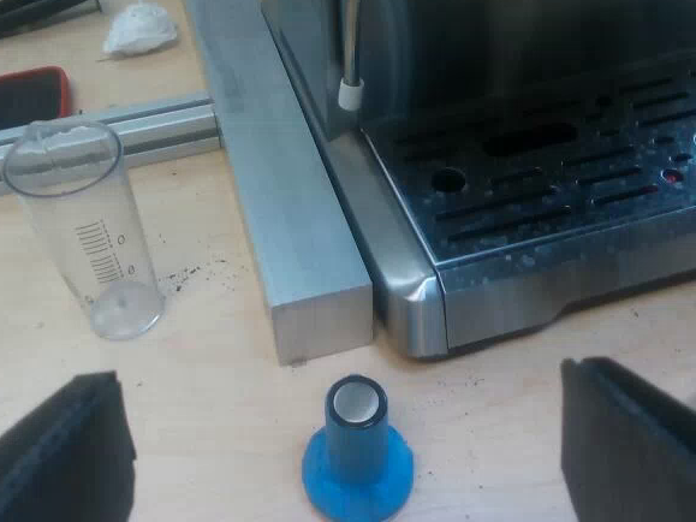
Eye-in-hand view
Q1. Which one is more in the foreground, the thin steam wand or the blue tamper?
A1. the blue tamper

